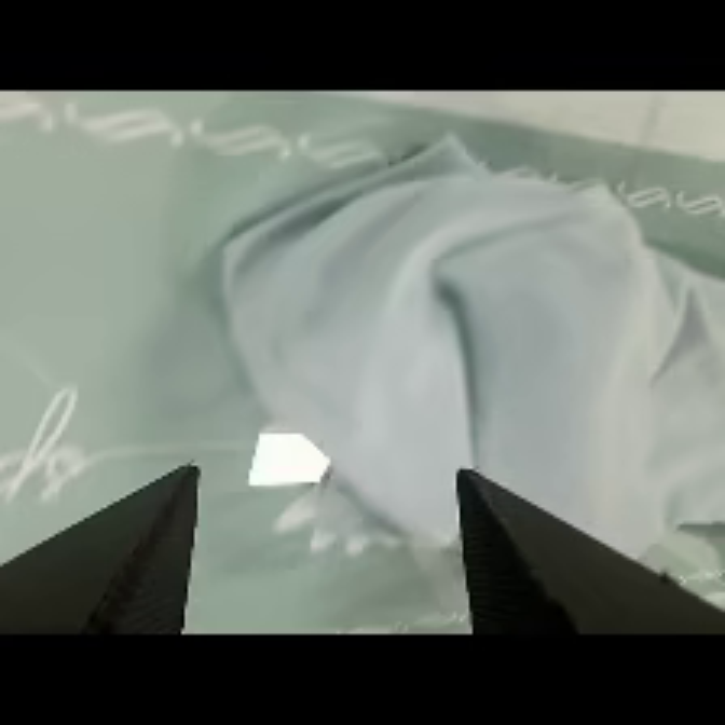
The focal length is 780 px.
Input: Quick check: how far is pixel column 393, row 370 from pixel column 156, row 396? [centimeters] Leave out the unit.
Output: 9.1
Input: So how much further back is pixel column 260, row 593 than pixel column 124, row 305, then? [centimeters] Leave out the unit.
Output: 8.6
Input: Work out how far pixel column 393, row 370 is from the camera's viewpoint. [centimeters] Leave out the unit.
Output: 29.9
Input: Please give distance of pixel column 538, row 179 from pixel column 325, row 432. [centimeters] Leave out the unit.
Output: 12.3
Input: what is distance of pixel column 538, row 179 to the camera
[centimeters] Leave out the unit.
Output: 28.6
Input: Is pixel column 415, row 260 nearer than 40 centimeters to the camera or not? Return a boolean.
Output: True
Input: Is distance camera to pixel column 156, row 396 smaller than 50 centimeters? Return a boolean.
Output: True
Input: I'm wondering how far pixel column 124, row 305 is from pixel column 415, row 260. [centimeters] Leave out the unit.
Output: 10.3
